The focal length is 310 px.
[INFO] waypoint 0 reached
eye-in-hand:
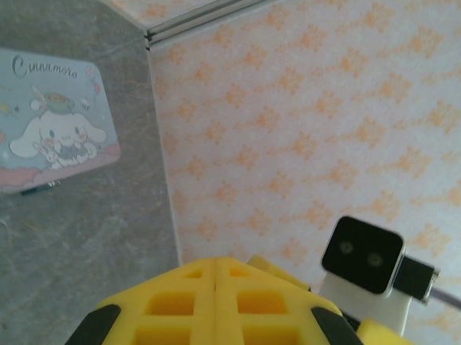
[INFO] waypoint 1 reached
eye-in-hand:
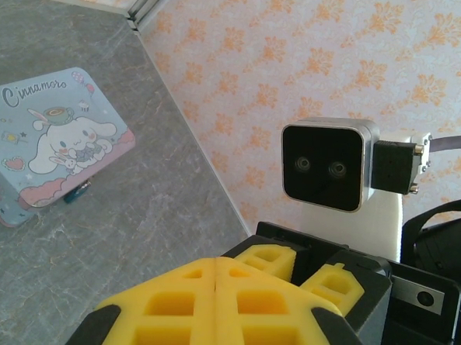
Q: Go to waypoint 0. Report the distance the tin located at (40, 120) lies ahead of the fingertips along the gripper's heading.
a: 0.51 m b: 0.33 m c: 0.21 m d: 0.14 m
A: c: 0.21 m
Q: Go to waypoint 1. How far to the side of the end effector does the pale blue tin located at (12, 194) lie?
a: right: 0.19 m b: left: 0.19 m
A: b: left: 0.19 m
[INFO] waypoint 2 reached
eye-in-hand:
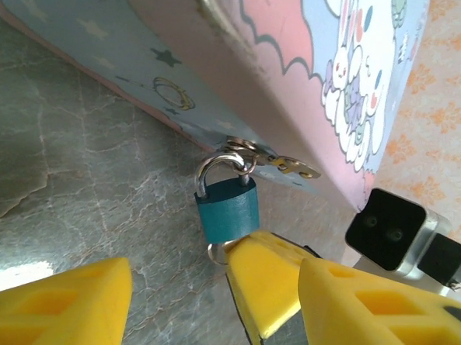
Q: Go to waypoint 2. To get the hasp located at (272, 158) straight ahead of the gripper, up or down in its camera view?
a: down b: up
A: b: up
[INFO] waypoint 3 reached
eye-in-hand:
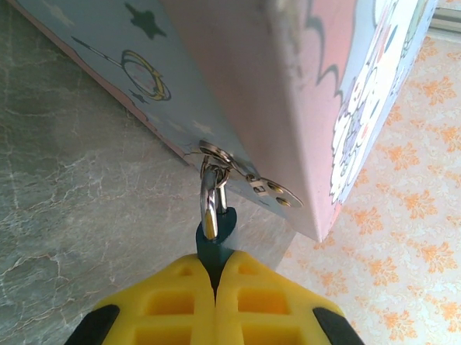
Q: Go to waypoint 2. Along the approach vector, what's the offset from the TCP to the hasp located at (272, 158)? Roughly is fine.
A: 0.03 m.
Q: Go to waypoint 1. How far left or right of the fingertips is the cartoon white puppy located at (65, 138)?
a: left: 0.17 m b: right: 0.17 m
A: a: left: 0.17 m
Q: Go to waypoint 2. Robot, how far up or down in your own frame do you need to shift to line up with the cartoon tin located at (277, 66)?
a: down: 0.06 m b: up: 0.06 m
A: b: up: 0.06 m
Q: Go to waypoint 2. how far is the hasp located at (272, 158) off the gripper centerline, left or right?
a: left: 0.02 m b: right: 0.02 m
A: b: right: 0.02 m
